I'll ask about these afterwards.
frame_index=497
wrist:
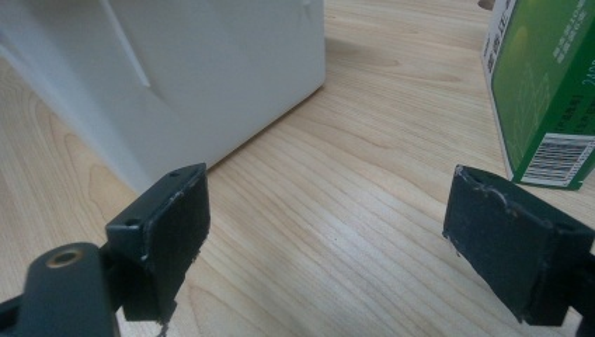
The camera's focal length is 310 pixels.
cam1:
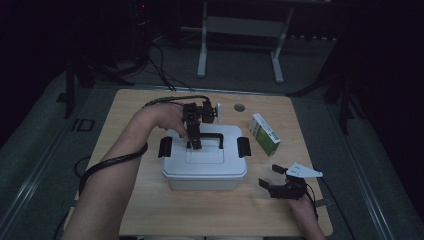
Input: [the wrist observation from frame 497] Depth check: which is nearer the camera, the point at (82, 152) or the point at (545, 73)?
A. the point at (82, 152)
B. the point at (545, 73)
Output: B.
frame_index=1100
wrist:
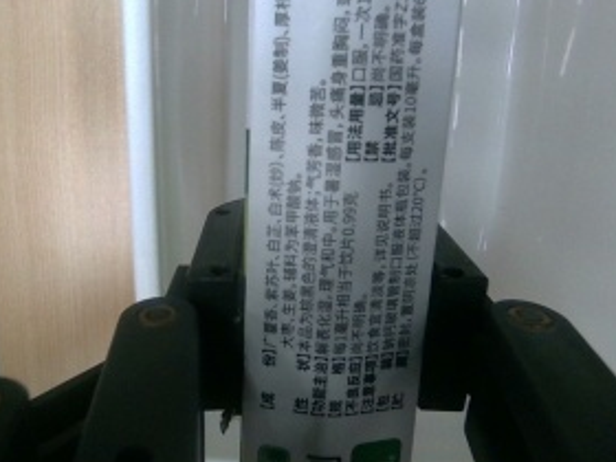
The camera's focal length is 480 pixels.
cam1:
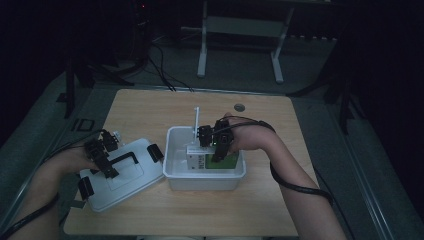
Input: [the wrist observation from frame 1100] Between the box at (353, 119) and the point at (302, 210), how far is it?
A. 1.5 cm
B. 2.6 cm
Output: A.
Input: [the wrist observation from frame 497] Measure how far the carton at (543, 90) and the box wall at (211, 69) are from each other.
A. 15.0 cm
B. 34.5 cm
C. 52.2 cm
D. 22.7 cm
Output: A.
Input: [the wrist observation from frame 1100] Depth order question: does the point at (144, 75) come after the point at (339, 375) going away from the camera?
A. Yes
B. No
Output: A.
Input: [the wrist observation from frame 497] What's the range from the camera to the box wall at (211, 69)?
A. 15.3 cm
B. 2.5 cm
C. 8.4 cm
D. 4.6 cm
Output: A.
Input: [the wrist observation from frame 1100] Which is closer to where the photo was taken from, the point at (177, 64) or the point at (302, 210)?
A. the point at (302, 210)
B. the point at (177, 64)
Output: A.
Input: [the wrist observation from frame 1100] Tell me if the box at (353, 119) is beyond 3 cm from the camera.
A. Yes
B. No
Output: A.
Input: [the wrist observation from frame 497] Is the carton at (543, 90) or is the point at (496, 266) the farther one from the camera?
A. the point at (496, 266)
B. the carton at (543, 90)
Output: B.
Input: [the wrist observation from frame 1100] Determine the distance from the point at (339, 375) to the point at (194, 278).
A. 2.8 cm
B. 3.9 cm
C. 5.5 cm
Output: A.
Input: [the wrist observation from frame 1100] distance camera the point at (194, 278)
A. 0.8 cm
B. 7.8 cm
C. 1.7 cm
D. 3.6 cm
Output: B.
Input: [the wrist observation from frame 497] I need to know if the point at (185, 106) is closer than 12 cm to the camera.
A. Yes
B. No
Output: B.
